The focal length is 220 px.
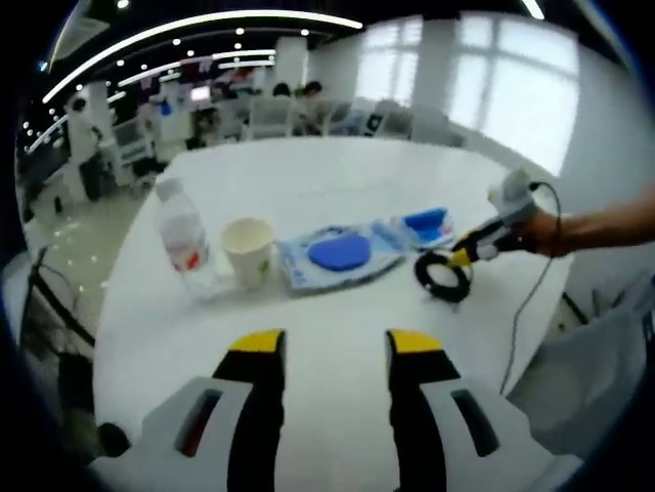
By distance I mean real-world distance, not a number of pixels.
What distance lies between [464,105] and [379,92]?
6.045 ft

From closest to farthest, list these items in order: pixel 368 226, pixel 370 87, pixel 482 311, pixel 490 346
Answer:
pixel 490 346, pixel 482 311, pixel 368 226, pixel 370 87

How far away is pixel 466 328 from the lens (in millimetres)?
263

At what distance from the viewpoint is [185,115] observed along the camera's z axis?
10.018 feet

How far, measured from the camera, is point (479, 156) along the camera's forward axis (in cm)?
148.7

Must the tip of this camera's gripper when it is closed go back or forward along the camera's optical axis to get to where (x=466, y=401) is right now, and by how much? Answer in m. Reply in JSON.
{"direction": "back", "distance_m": 0.075}

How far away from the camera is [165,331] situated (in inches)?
8.20

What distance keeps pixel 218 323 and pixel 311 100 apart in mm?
2638

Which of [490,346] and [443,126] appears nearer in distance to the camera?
[490,346]

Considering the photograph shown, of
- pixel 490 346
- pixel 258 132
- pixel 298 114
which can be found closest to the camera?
pixel 490 346

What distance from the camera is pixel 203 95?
2049 mm

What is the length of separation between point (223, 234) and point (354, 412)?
0.26 meters

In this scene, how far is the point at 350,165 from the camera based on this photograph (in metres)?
0.72

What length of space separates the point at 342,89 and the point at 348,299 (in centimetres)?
526.9

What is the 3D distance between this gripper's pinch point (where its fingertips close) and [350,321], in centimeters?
15.5

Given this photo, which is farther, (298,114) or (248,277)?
(298,114)

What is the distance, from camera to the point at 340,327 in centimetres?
26.1

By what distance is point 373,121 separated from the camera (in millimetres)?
2402

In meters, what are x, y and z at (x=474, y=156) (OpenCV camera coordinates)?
(1.149, -0.701, 1.429)

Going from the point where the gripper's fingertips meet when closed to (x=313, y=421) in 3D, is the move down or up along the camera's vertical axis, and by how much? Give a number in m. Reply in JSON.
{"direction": "down", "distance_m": 0.133}

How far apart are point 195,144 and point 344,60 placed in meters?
3.71

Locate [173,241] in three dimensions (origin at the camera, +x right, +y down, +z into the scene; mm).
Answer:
(-175, 0, 189)

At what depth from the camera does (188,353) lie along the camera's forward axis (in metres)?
0.20

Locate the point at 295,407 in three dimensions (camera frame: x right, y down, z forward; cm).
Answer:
(-4.1, 17.3, 17.6)

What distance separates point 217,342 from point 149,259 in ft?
0.77

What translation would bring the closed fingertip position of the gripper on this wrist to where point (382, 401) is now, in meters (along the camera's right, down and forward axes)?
(0.054, 0.124, 0.063)

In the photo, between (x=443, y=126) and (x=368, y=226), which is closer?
(x=368, y=226)
